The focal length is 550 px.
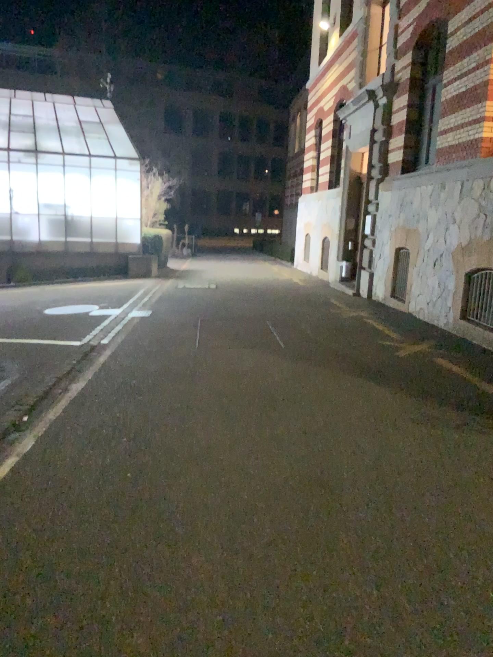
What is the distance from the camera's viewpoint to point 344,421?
4328 mm

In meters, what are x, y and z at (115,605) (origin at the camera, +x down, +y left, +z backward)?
(1.13, 0.52, -2.19)

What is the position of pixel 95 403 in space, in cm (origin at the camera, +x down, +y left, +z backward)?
(70, 128, -468)

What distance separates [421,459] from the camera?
364 cm

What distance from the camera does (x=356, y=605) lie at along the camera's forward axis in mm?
2207

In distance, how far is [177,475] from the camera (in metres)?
3.37

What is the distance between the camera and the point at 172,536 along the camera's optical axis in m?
2.68

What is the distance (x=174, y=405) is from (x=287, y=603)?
258cm

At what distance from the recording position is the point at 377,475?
134 inches

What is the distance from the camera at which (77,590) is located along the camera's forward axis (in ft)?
7.46

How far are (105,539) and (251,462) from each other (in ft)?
3.84

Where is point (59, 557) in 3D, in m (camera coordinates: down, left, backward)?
(1.07, 0.85, -2.50)

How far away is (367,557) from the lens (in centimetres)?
254

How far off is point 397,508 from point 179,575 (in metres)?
1.27

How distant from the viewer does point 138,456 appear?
3.62 meters

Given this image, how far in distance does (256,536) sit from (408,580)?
2.38 ft
